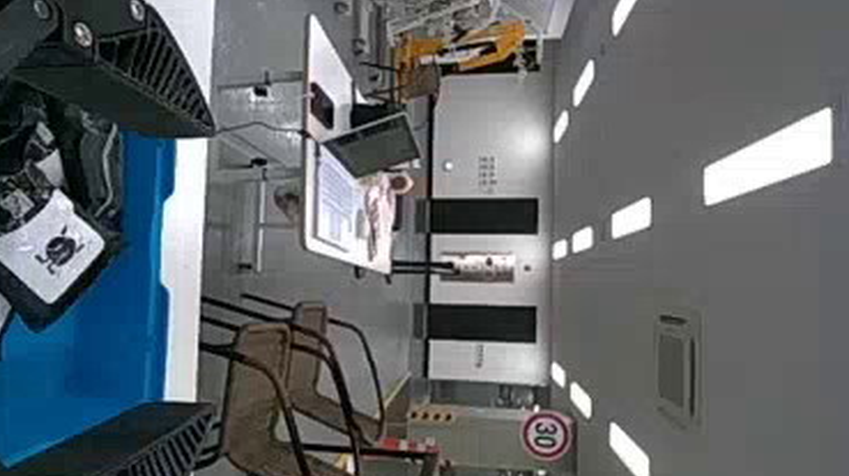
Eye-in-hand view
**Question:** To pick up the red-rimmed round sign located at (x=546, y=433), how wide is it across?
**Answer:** 45 cm

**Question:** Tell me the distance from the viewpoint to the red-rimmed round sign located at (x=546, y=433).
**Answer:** 470 cm

